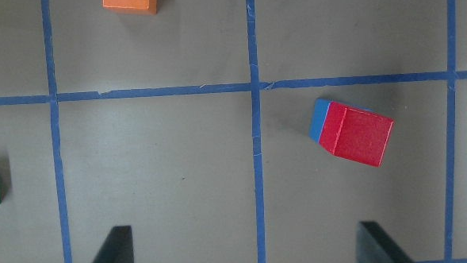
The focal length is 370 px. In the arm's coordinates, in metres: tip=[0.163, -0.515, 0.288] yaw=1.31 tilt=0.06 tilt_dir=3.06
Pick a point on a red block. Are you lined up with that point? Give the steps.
Red block: at (354, 134)
Going straight down, the gripper lands at: (228, 137)
Error right in the image ≈ 0.122 m
Error up in the image ≈ 0.014 m
Image right, in the arm's axes = (cos(yaw), sin(yaw)) = (cos(1.31), sin(1.31)) = (0.258, 0.966)
Image up, in the arm's axes = (-sin(yaw), cos(yaw)) = (-0.966, 0.258)
Move = error right · image right + error up · image up = 0.122 · (0.258, 0.966) + 0.014 · (-0.966, 0.258) = (0.018, 0.121) m
Target = tip + move = (0.163, -0.515) + (0.018, 0.121) = (0.181, -0.394) m
Distance to move = √(0.018² + 0.121²) = 0.122 m
Lined up (within 0.02 m)? 0.122 ≥ 0.02, so no
